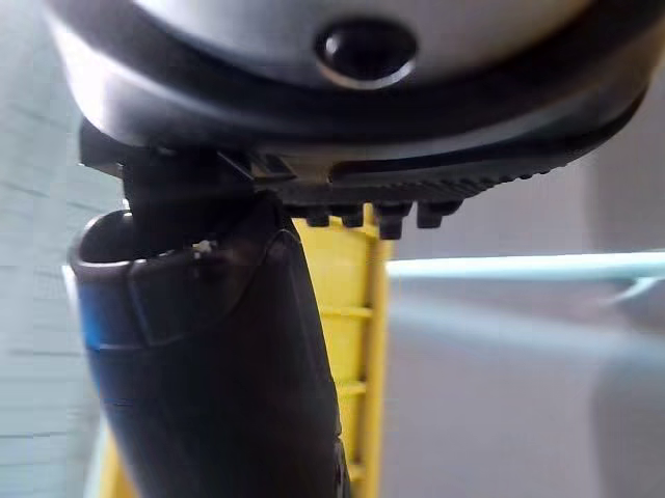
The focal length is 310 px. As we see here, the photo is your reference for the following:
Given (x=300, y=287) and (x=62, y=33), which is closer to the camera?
(x=62, y=33)

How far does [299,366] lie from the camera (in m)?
0.07

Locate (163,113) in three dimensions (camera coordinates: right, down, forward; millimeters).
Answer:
(-28, -22, 50)

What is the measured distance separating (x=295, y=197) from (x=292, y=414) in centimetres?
5.2

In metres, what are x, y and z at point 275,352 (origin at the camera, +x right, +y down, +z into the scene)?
(-0.013, 0.020, 0.065)

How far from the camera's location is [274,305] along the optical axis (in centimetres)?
6.5

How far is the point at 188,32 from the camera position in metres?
0.04

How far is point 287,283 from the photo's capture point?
0.223 feet

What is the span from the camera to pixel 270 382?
64 mm

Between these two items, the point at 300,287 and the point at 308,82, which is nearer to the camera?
the point at 308,82

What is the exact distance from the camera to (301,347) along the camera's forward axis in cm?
7.2

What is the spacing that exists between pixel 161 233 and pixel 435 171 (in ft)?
0.18

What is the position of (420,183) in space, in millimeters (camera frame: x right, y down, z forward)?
(18, -16, 72)

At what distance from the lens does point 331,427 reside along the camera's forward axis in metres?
0.08

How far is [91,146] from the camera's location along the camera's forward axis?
6.4 cm

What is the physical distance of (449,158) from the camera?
0.06 m

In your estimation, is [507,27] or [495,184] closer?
[507,27]

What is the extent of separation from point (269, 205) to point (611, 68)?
0.06 meters

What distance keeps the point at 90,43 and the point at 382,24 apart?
4.1 cm

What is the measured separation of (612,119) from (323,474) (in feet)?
0.32

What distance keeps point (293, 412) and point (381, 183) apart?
0.05 metres
